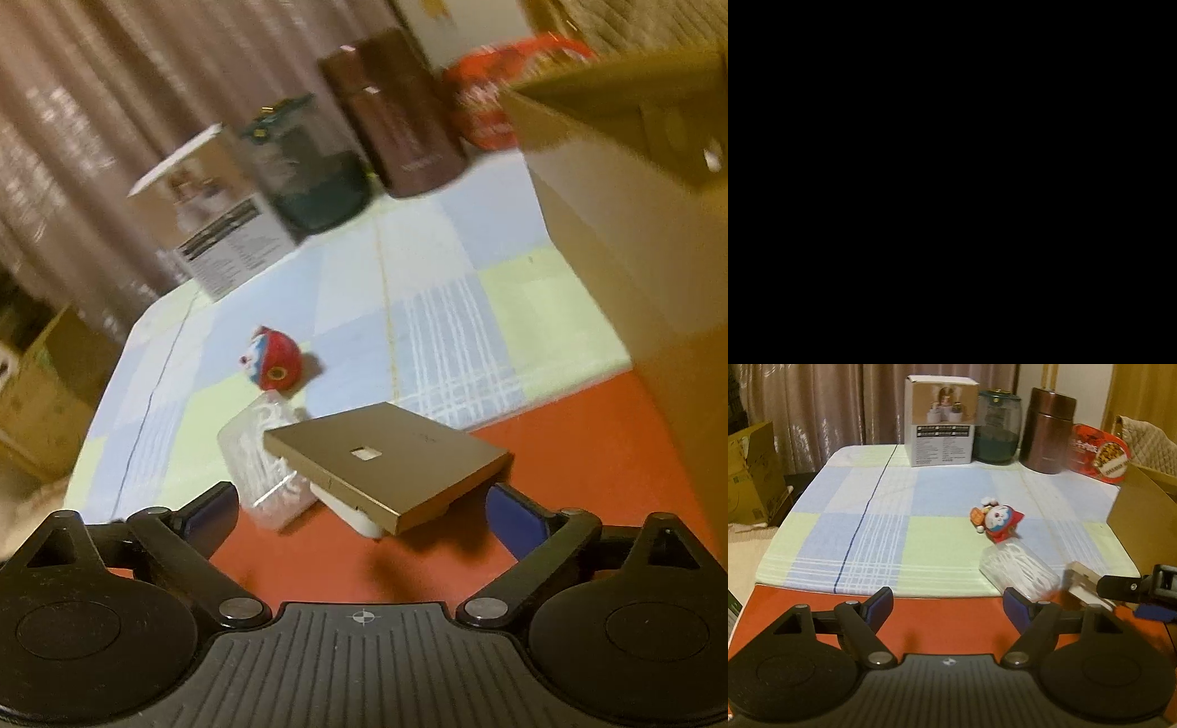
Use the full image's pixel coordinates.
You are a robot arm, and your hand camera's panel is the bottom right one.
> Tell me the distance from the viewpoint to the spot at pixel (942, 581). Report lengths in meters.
Seen from the camera, the spot at pixel (942, 581) lies at a depth of 0.266 meters.
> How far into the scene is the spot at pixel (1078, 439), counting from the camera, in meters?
Measured from the camera, the spot at pixel (1078, 439) is 0.490 meters away.
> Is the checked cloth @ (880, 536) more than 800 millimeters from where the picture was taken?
no
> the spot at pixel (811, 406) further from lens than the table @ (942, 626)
yes
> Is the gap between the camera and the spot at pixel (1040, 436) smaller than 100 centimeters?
yes
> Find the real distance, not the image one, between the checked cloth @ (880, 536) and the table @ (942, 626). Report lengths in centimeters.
The segment joining the checked cloth @ (880, 536) and the table @ (942, 626) has a length of 15.5 centimeters.
